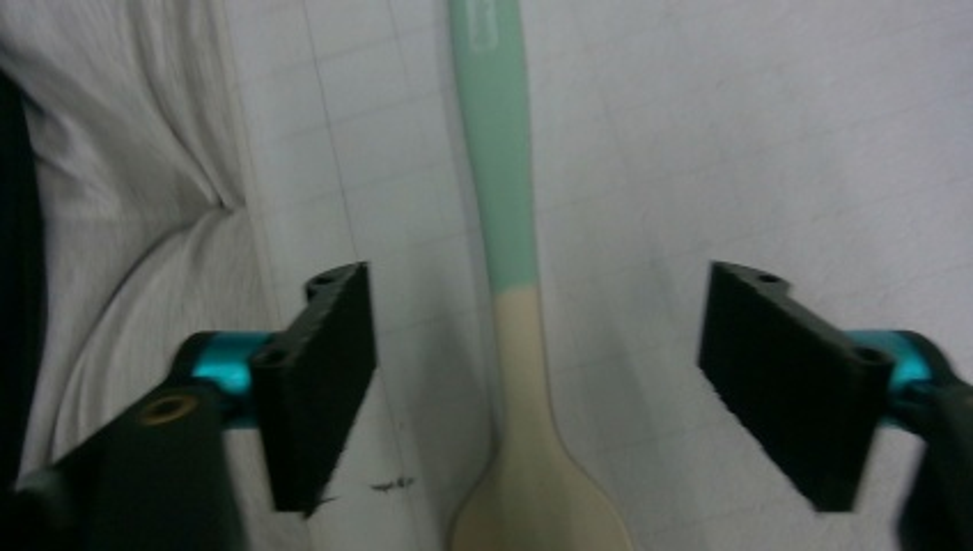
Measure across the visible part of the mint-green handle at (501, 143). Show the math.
Actual span ≈ 1.6 cm
Edges: (470, 147), (529, 140)
Apparent span = √((529 − 470)² + (147 − 140)²) = 59 px
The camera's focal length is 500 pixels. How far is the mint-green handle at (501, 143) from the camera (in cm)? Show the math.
Distance from the camera = focal length × actual span / apparent span = 500 × 1.6 / 59 = 13.6 cm
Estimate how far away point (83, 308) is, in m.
0.218
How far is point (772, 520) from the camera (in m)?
0.108
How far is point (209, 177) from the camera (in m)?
0.262
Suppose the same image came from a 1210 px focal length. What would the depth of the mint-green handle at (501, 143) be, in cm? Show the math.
Distance from the camera = focal length × actual span / apparent span = 1210 × 1.6 / 59 = 32.8 cm
